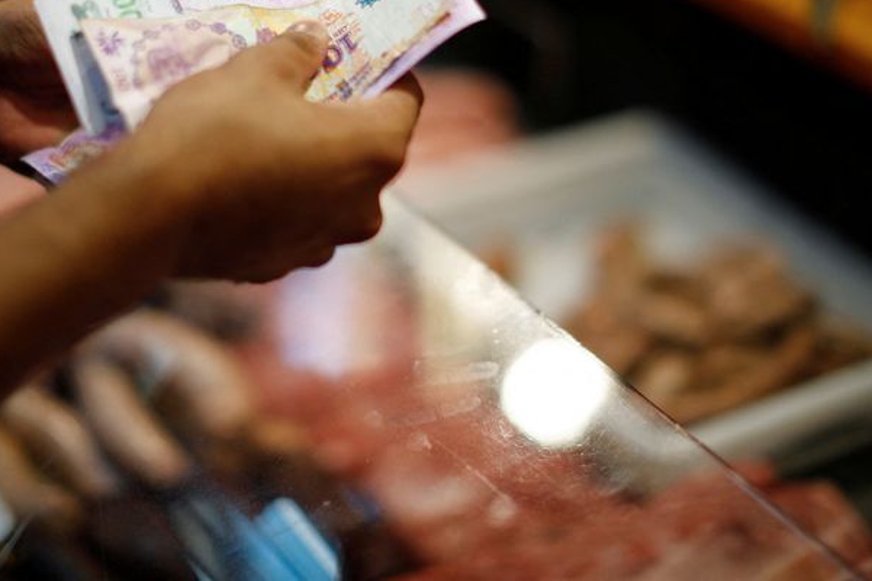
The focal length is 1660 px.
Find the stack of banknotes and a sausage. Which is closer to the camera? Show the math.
Stack of banknotes: pixel (241, 15), depth: about 64.5 cm
Sausage: pixel (180, 366), depth: about 78.8 cm
Depths: 64.5 < 78.8
Closer: stack of banknotes
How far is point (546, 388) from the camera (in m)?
0.649
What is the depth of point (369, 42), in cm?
63.8
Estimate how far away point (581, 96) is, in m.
1.168
